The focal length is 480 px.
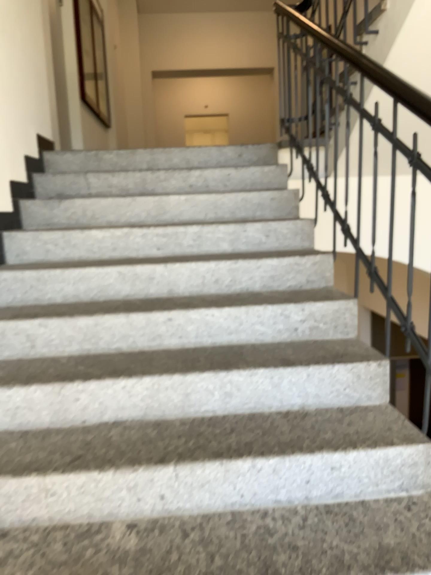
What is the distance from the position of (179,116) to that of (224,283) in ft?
3.59

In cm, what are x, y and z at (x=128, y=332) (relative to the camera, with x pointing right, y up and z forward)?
(-34, -20, 190)

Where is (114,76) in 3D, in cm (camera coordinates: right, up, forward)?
(-60, 122, 287)

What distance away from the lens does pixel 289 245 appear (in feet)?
6.84

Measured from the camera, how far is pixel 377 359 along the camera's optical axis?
69.3 inches

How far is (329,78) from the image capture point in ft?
7.58

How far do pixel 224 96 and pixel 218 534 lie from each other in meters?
2.25

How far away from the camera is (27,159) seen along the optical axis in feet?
6.67

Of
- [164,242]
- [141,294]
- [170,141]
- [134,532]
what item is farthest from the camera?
[170,141]

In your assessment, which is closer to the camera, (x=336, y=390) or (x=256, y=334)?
(x=336, y=390)

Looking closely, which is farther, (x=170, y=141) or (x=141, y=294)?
(x=170, y=141)

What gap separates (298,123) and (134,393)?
184 centimetres

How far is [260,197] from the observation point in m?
2.37

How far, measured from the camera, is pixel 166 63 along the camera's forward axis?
3.19 m

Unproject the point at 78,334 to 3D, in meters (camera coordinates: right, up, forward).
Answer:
(-0.53, -0.21, 1.89)

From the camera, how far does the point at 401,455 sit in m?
1.43

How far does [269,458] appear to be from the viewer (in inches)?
55.3

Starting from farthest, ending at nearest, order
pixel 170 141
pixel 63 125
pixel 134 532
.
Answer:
pixel 63 125, pixel 170 141, pixel 134 532

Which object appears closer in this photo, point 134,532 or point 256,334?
point 134,532

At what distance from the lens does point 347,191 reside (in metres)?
2.09

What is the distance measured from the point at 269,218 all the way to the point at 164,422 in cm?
111

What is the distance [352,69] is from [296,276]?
3.12 ft

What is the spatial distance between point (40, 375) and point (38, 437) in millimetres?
205
